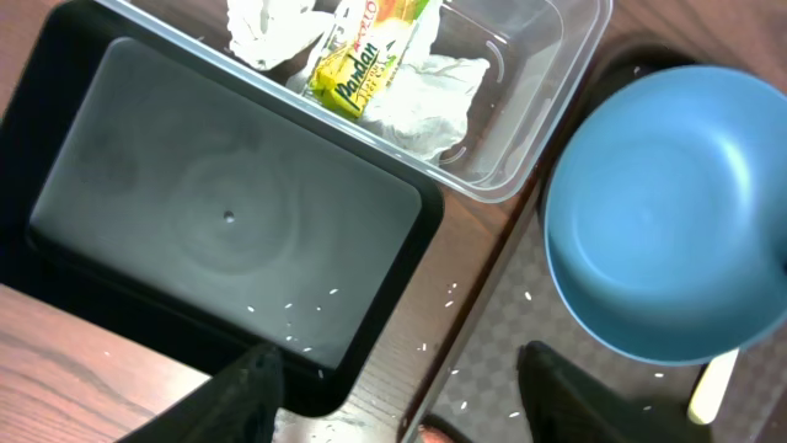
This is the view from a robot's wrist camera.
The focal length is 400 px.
Question: What's the camera depth reading for the black tray at (55, 272)?
[a] 0.283 m
[b] 0.133 m
[c] 0.194 m
Answer: a

Question: The gripper must shift which way to line up with the black tray at (55, 272), left or right?
[a] right
[b] left
Answer: b

